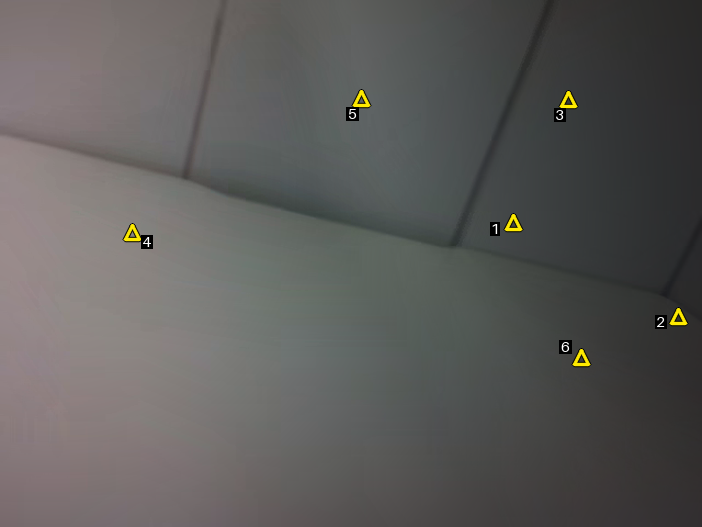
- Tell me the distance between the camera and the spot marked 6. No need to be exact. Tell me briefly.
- Maybe 0.72 metres.
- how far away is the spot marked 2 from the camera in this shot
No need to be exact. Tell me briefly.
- About 1.01 metres from the camera.
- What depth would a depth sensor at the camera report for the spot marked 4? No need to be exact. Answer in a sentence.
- I'd say 0.63 metres.
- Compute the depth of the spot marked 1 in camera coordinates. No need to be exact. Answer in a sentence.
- It's 0.95 metres away.
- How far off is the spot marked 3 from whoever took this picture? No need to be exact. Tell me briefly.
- Looks like 0.89 metres.
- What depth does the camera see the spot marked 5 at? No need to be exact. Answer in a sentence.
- It's roughly 0.82 metres from the lens.
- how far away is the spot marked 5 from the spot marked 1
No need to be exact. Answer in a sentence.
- It comes to 0.29 metres.
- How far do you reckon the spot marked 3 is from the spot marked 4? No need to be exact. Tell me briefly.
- Best guess: 0.59 metres.
